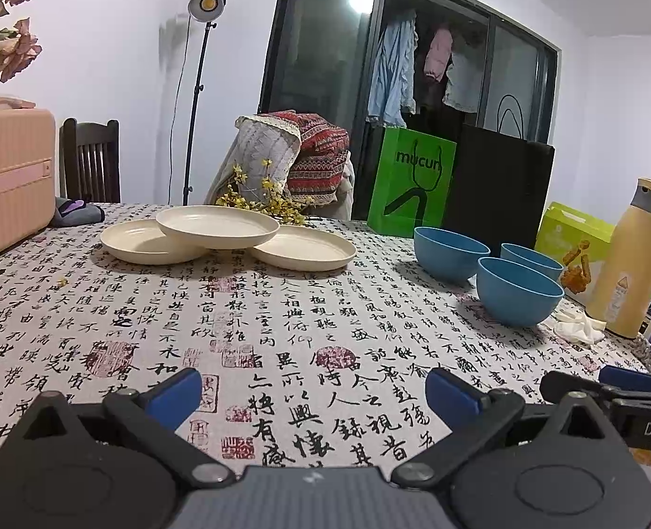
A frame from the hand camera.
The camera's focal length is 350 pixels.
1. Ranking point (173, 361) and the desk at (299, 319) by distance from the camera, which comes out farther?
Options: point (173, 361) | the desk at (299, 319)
the desk at (299, 319)
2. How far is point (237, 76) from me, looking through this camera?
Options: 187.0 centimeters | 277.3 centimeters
187.0 centimeters
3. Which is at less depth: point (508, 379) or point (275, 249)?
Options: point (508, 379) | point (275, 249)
point (508, 379)
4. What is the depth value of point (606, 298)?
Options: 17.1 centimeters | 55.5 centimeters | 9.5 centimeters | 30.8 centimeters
55.5 centimeters
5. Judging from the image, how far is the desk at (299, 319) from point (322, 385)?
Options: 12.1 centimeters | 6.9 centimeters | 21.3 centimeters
12.1 centimeters
